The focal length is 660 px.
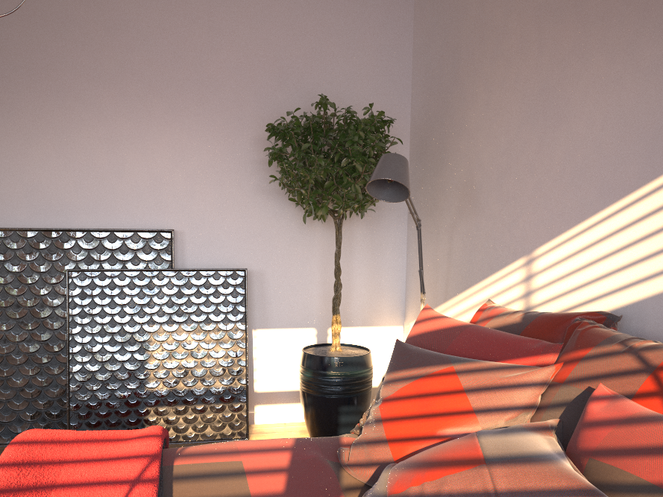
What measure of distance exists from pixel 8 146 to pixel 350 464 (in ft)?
9.31

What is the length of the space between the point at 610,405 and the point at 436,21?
112 inches

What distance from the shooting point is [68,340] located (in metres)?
3.66

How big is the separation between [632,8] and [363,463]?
1.76m

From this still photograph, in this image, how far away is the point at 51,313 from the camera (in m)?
3.73

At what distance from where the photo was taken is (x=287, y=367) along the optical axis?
4.20 metres

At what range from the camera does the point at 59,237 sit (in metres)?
3.75

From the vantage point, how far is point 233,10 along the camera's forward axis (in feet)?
13.1

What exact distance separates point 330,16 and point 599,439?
3.29 m

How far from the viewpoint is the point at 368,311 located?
4.31 m

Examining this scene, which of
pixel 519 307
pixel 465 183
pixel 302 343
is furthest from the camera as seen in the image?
pixel 302 343

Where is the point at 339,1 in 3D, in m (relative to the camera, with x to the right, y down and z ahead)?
(0.05, -1.52, 4.16)

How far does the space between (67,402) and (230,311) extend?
1.05 m

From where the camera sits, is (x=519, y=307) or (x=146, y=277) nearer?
(x=519, y=307)

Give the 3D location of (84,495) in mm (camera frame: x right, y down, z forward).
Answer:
(-653, 655, 1697)

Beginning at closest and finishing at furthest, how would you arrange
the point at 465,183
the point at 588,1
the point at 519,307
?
the point at 588,1 → the point at 519,307 → the point at 465,183

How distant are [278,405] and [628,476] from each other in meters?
3.07

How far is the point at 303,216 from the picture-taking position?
13.7 ft

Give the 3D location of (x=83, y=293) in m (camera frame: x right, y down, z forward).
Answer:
(-1.41, 0.25, 3.71)

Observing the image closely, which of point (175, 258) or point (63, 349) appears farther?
point (175, 258)

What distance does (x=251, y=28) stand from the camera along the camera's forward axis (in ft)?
13.3

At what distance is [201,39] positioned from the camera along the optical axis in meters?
3.97

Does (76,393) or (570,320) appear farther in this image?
(76,393)
